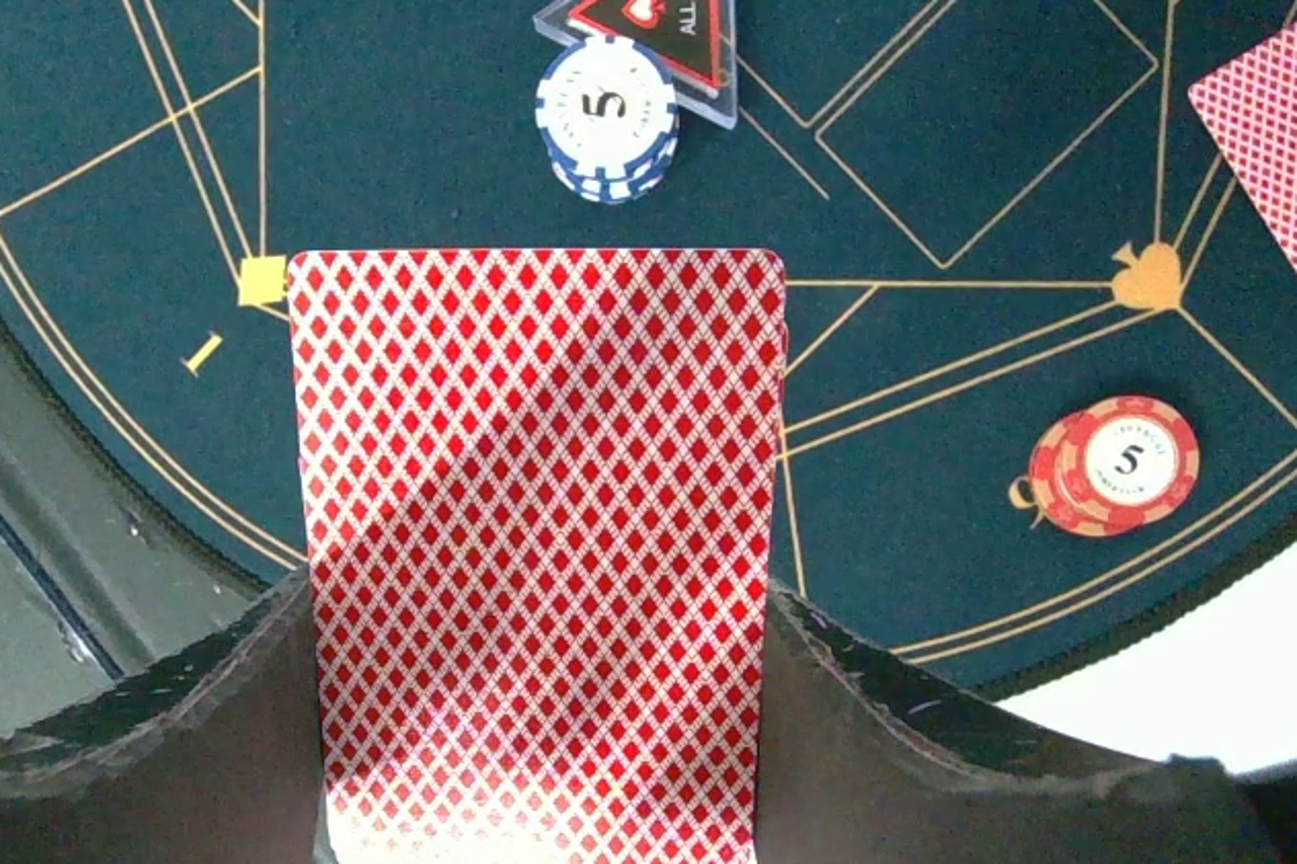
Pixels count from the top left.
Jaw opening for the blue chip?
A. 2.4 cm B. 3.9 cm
B
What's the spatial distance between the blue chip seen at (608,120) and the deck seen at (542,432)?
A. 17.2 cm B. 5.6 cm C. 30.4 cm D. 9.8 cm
A
